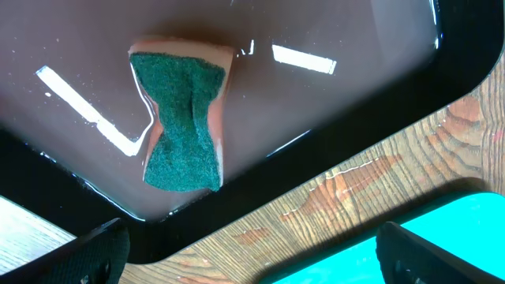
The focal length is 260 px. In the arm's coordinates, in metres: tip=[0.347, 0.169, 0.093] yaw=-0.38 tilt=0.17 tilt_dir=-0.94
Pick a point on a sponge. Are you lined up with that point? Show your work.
Sponge: at (183, 118)
Going straight down, the gripper lands at: (232, 120)
Offset right in the image ≈ -0.028 m
Offset up in the image ≈ 0.018 m
Image right, in the arm's axes = (cos(yaw), sin(yaw)) = (cos(-0.38), sin(-0.38)) = (0.929, -0.371)
Image up, in the arm's axes = (-sin(yaw), cos(yaw)) = (0.371, 0.929)
Move = offset right · image right + offset up · image up = -0.028 · (0.929, -0.371) + 0.018 · (0.371, 0.929) = (-0.019, 0.027) m
New position = tip + move = (0.347, 0.169) + (-0.019, 0.027) = (0.328, 0.196) m
Distance to move = √((-0.019)² + 0.027²) = 0.033 m
Lined up (within 0.02 m)? 0.033 ≥ 0.02, so no
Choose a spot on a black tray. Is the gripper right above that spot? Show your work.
Black tray: at (331, 102)
Going straight down, the gripper lands at: (232, 120)
Offset right in the image ≈ 0.068 m
Offset up in the image ≈ 0.010 m
Image right, in the arm's axes = (cos(yaw), sin(yaw)) = (cos(-0.38), sin(-0.38)) = (0.929, -0.371)
Image up, in the arm's axes = (-sin(yaw), cos(yaw)) = (0.371, 0.929)
Move = offset right · image right + offset up · image up = 0.068 · (0.929, -0.371) + 0.010 · (0.371, 0.929) = (0.067, -0.016) m
New position = tip + move = (0.347, 0.169) + (0.067, -0.016) = (0.414, 0.153) m
Distance to move = √(0.067² + (-0.016)²) = 0.069 m
Lined up (within 0.02 m)? 0.069 ≥ 0.02, so no
